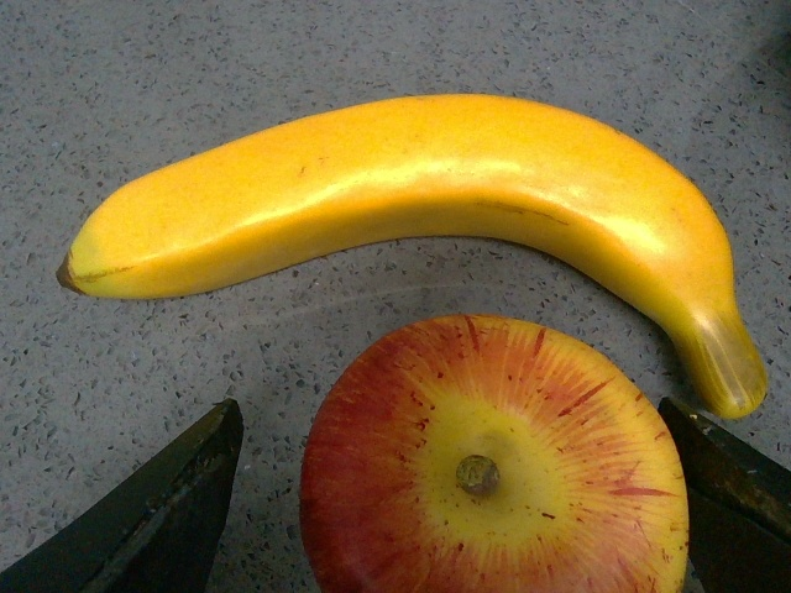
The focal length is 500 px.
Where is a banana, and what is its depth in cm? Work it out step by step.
Position in the image: (537, 176)
Edges: (161, 169), (733, 279)
Span in pixels = √((733 - 161)² + (279 - 169)²) = 582 px
True span ≈ 15.4 cm
Distance = focal length · true span / span in pixels = 500 · 15.4 / 582 = 13.2 cm
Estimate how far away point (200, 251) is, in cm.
13.0
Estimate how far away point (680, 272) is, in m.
0.124
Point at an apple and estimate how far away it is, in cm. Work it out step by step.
Position in the image: (485, 456)
Edges: (304, 454), (676, 454)
Span in pixels = 676 - 304 = 372 px
True span ≈ 6.0 cm
Distance = focal length · true span / span in pixels = 500 · 6.0 / 372 = 8.1 cm
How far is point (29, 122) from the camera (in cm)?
18.5
